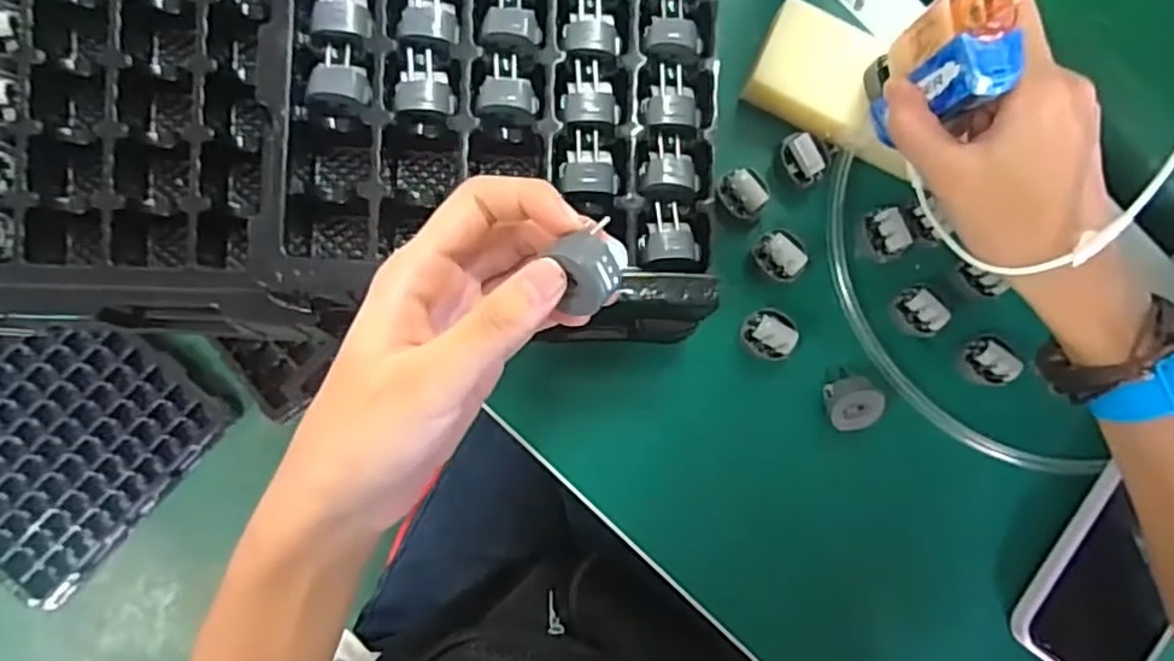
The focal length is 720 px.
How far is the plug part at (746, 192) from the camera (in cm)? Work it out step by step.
Edges: (742, 167), (743, 223)
Physical size ≈ 2.9 cm
Size in pixels = sqrt((743 - 742)^2 + (223 - 167)^2) = 56 px
Depth = focal length * physical size / size in pixels = 720 * 2.9 / 56 = 37.3 cm
